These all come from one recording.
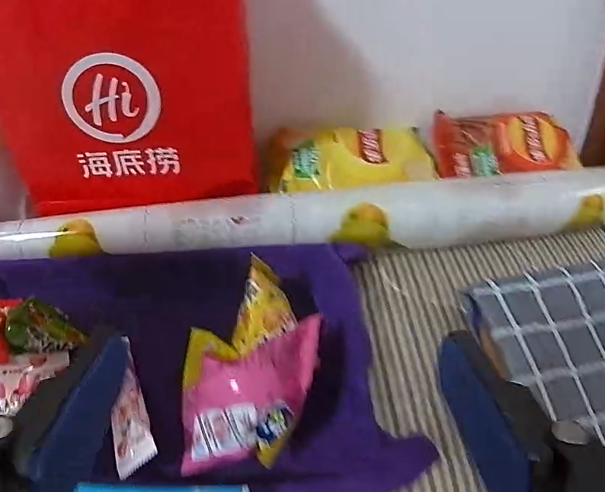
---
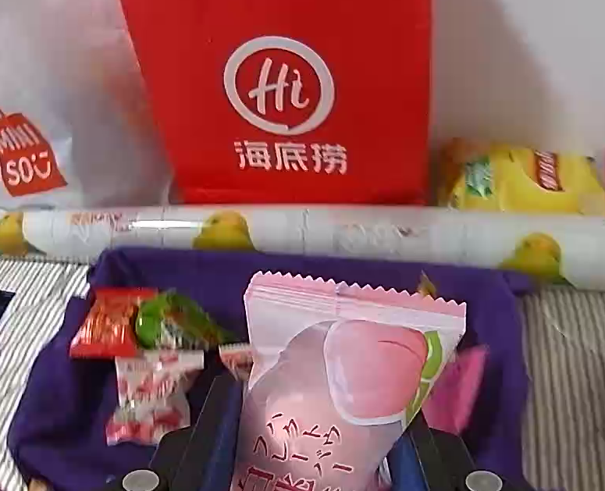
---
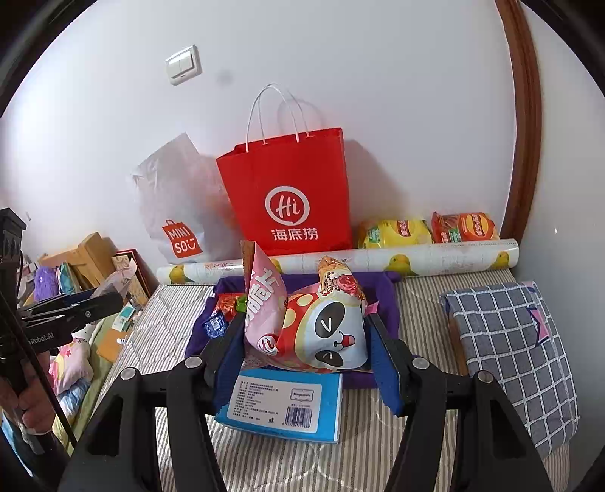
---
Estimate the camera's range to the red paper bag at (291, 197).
41.2 centimetres

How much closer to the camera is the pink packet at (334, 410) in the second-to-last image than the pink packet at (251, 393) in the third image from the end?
17.1 centimetres

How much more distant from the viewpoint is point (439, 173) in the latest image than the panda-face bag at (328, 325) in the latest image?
36.5 centimetres

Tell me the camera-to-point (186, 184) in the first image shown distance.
41.1 centimetres

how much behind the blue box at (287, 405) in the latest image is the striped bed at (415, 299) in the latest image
16.5 centimetres

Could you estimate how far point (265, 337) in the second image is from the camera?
11.1 centimetres

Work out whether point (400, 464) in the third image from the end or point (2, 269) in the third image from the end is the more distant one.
Point (2, 269) in the third image from the end

